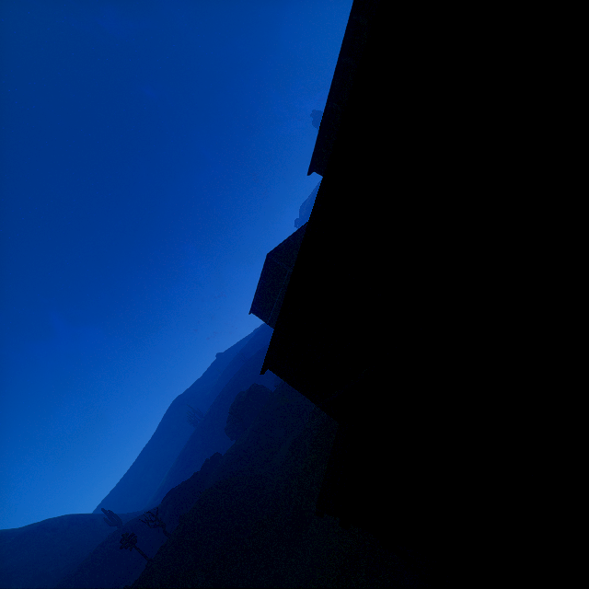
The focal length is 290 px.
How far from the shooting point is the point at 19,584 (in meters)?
42.5

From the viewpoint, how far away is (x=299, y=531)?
17938 millimetres

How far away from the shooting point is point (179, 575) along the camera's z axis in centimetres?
1916

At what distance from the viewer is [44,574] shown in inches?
1698

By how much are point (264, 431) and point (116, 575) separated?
2432cm

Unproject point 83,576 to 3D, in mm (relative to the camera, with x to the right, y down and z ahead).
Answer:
(-26558, 35469, 37031)

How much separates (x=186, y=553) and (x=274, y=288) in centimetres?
2062

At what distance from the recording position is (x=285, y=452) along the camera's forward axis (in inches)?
1328

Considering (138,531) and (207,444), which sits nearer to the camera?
(138,531)

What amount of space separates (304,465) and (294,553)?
4.87 m

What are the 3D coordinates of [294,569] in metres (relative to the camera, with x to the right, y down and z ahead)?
(0.03, 15.48, 16.59)

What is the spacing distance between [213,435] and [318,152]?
246 feet

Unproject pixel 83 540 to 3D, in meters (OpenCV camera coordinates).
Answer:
(-37.25, 43.42, 51.94)

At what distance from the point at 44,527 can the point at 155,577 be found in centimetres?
5739

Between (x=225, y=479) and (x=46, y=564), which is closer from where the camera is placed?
(x=225, y=479)

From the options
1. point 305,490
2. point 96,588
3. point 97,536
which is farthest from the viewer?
point 97,536

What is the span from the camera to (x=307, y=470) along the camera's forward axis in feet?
63.3

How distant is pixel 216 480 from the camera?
118 feet

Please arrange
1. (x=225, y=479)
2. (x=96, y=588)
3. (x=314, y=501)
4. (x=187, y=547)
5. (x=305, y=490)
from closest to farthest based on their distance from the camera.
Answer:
(x=314, y=501) < (x=305, y=490) < (x=187, y=547) < (x=225, y=479) < (x=96, y=588)

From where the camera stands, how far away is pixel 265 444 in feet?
130

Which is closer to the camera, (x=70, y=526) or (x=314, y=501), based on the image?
(x=314, y=501)

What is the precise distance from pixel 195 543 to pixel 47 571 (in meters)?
42.6

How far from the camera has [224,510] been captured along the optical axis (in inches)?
987
